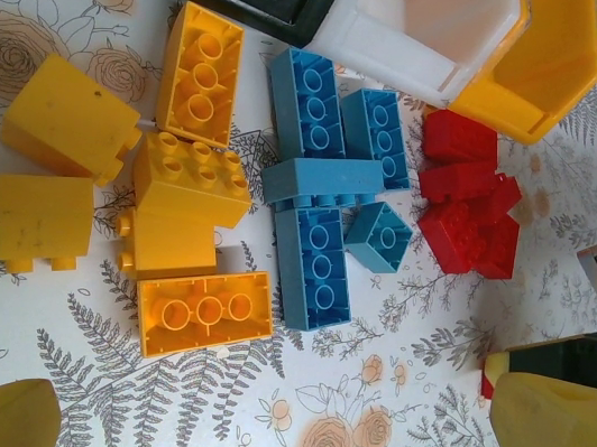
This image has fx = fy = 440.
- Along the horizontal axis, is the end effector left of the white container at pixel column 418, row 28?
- Yes
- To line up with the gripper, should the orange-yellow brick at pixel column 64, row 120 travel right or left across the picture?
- Right
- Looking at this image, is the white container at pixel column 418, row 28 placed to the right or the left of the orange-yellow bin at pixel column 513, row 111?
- Left
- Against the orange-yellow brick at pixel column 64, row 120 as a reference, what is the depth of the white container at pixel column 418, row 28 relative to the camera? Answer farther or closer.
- Farther
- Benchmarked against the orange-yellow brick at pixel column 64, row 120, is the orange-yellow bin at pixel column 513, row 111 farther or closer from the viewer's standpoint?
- Farther
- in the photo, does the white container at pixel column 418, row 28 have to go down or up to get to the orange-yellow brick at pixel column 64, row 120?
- Down
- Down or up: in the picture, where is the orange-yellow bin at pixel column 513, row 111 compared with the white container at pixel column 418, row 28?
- Down
